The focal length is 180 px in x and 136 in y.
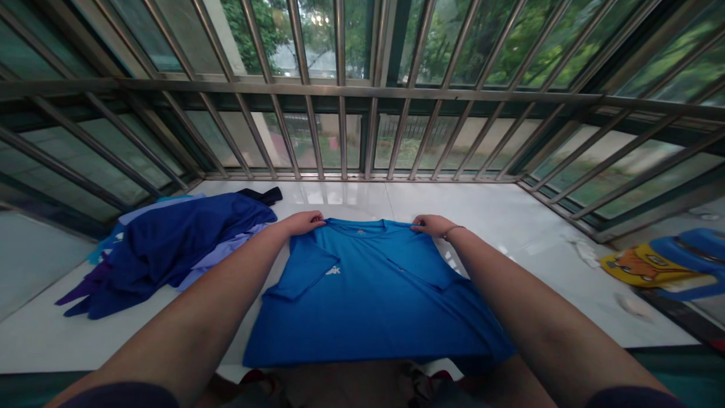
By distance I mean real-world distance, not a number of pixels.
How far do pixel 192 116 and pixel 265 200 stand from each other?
1247mm

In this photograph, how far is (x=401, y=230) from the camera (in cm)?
59.1

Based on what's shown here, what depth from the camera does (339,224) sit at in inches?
23.18

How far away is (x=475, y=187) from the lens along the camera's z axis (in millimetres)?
849

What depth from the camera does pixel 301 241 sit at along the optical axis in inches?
20.97

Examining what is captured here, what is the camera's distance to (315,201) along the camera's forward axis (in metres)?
0.944

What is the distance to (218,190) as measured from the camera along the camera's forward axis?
72.9 centimetres

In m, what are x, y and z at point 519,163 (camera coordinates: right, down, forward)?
(0.704, -0.242, 0.811)

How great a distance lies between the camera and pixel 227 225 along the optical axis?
1.644ft

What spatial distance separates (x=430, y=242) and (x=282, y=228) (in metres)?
0.414

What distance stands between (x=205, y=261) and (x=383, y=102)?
2.474ft

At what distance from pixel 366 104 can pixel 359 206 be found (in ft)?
2.034

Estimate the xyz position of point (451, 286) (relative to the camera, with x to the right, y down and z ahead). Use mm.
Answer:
(211, 259, 454)

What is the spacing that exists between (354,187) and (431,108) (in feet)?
1.702

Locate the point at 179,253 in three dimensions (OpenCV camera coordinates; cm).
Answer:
(-39.9, 14.2, 40.3)

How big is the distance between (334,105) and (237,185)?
56.8 cm

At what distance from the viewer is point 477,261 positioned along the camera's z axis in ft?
1.190

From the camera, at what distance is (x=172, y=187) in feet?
2.258
